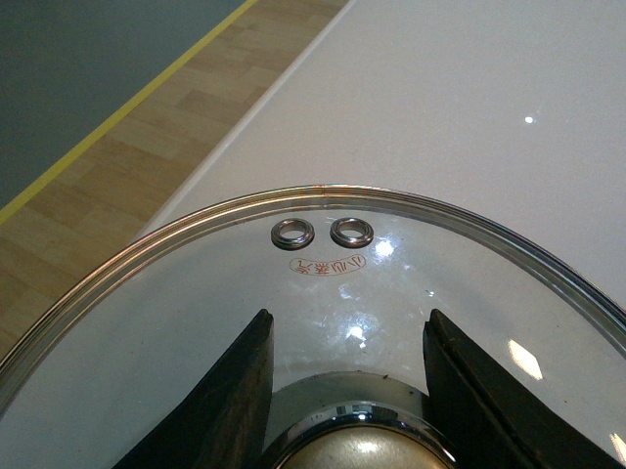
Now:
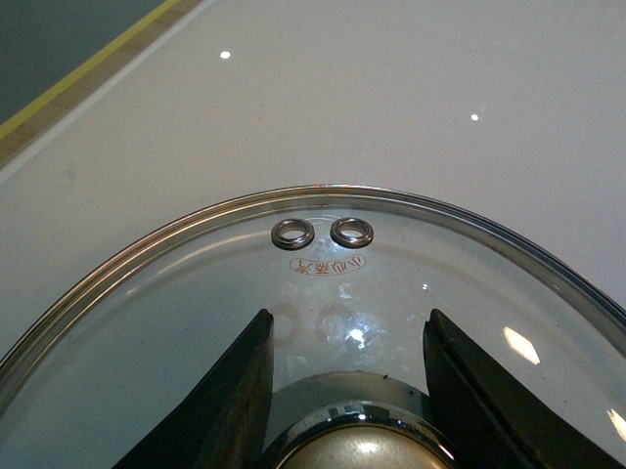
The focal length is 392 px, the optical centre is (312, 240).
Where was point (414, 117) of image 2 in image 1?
[474, 163]
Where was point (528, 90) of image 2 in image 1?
[571, 137]
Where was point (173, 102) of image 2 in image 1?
[285, 150]
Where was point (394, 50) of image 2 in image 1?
[457, 102]
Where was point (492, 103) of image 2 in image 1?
[539, 149]
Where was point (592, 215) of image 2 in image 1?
[618, 247]
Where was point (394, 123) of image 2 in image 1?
[458, 168]
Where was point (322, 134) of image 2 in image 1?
[401, 177]
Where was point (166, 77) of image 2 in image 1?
[277, 129]
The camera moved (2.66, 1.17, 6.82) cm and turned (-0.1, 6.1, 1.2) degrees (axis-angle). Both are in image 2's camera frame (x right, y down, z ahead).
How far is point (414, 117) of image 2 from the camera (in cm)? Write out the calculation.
In image 1: (474, 163)
Lens distortion: small
With the camera's turn undone = (474, 163) rotated by (0.1, -6.1, -1.2) degrees = (426, 162)
Shift in y = 162 - 117 = 45 px
Pixels from centre = 162 - 240 = -78 px
Depth = (focal length * move down - pixels from centre * move ahead) / shift = (392 * 1.17 - (-78) * 6.82) / 45 = (458.64 - (-531.96)) / 45 = 990.6 / 45 = 22.0 cm
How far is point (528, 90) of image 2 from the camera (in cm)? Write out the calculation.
In image 1: (571, 137)
Lens distortion: small
With the camera's turn undone = (571, 137) rotated by (0.1, -6.1, -1.2) degrees = (513, 138)
Shift in y = 138 - 90 = 48 px
Pixels from centre = 138 - 240 = -102 px
Depth = (focal length * move down - pixels from centre * move ahead) / shift = (392 * 1.17 - (-102) * 6.82) / 48 = (458.64 - (-695.64)) / 48 = 1154.28 / 48 = 24.0 cm
